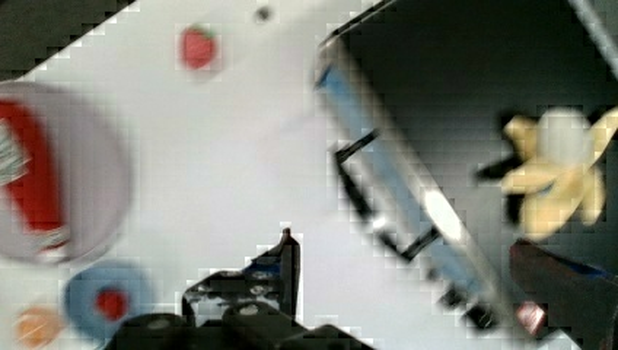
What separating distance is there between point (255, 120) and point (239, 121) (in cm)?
2.1

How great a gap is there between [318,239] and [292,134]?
141 millimetres

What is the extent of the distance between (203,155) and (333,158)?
16.9 centimetres

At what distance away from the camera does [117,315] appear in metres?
0.578

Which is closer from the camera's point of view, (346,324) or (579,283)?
(579,283)

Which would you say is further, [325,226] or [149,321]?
[325,226]

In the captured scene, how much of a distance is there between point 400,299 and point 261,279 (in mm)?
499

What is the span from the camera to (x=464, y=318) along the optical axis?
584 mm

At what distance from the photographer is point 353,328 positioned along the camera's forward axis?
1.915ft

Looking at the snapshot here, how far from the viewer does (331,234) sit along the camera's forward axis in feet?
1.923

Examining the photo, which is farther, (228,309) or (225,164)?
(225,164)

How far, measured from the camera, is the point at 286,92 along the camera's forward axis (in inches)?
23.28

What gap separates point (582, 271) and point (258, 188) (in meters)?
0.482

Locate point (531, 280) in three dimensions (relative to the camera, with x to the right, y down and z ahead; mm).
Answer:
(73, 36, 154)

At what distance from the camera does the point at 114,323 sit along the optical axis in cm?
57.4

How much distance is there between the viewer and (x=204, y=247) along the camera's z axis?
23.01 inches

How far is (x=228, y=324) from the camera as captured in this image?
0.099 m

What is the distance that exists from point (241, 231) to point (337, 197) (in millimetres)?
132

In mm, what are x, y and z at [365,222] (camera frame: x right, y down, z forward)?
(65, 64, 584)

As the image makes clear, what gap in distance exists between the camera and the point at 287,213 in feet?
1.925

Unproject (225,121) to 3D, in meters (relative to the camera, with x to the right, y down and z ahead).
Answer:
(-0.118, -0.067, 0.590)
